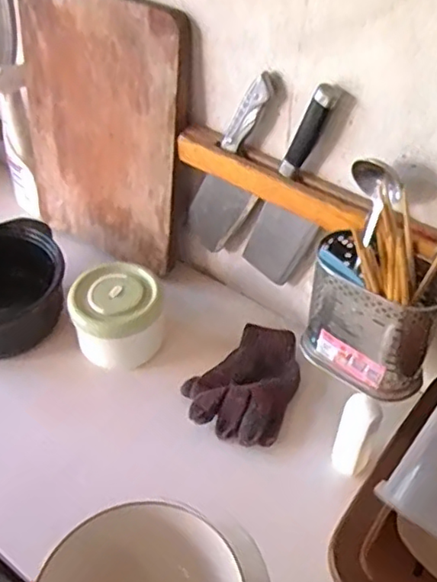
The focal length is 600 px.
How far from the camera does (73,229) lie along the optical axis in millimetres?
1039

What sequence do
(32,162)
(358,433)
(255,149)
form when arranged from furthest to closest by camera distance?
1. (32,162)
2. (255,149)
3. (358,433)

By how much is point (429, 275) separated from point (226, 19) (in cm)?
38.4

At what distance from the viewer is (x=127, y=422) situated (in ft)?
2.64

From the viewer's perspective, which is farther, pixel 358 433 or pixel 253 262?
pixel 253 262

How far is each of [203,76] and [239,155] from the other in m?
0.11

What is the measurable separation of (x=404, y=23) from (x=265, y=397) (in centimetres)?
45.8

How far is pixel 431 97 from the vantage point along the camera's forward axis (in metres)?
0.61

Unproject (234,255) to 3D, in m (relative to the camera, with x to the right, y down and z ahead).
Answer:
(0.025, -0.055, 0.925)

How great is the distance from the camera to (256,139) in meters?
0.77

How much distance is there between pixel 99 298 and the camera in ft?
2.67

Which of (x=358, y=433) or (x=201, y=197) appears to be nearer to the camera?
(x=358, y=433)

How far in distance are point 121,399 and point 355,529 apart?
36.6 cm

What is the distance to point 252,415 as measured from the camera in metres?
0.76

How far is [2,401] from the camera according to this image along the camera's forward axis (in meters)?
0.87

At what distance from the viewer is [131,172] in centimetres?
89.7

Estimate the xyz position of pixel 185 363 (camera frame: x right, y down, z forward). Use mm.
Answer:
(-47, 106, 863)

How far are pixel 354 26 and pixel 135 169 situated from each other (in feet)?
1.27

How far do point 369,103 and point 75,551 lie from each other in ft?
1.75

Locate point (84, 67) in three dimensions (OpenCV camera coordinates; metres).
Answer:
(-0.189, -0.315, 0.859)

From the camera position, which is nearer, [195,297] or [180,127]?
[180,127]

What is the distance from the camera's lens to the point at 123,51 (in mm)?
801

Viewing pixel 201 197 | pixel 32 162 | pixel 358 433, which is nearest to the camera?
pixel 358 433
